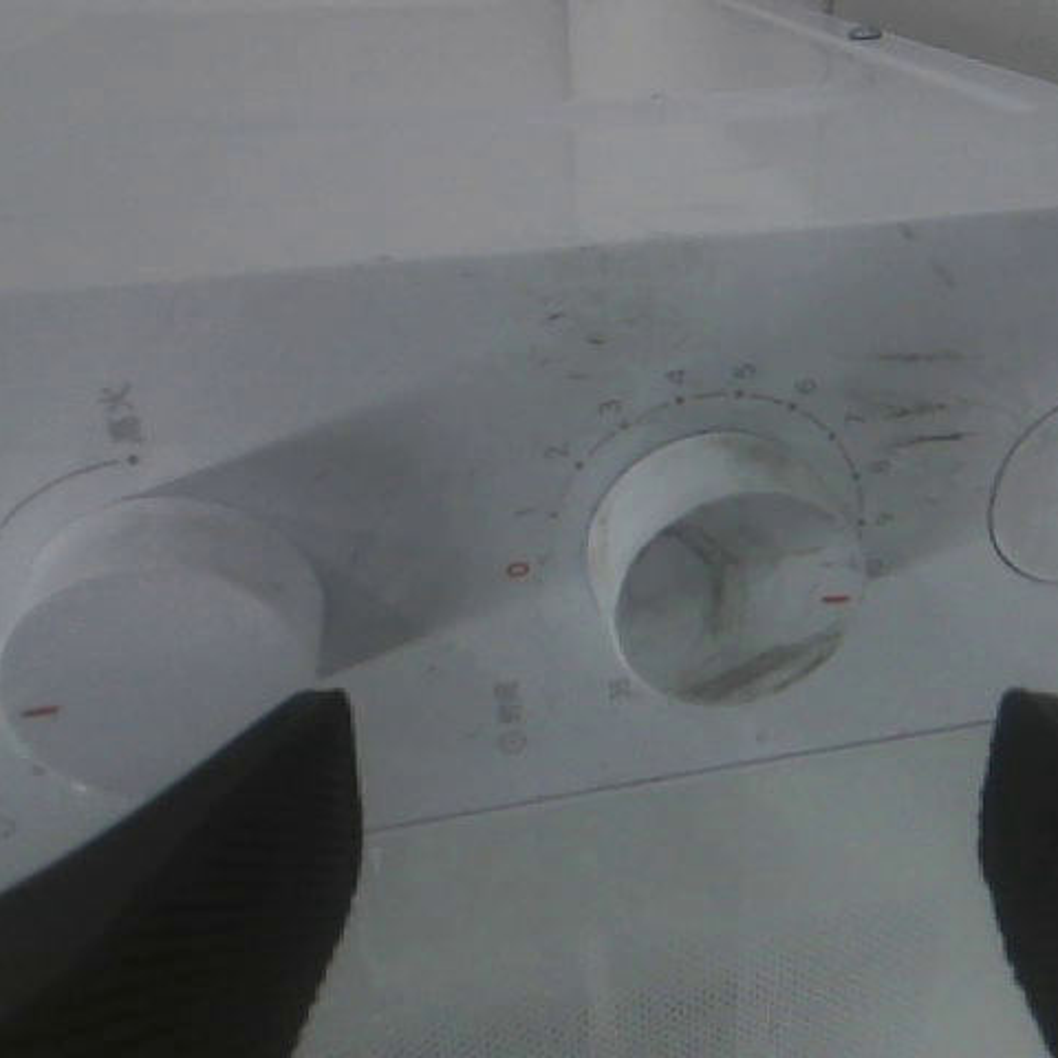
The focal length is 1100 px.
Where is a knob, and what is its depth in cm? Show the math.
Pixel: (724, 545)
Endpoints: (675, 441), (777, 688)
Apparent size = sqrt((777 - 675)^2 + (688 - 441)^2) = 267 px
Physical size: about 3.8 cm
Distance from the camera = focal length * physical size / apparent size = 1100 * 3.8 / 267 = 15.7 cm
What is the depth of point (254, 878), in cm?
9.5
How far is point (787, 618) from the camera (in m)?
0.153
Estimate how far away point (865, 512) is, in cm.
16.8
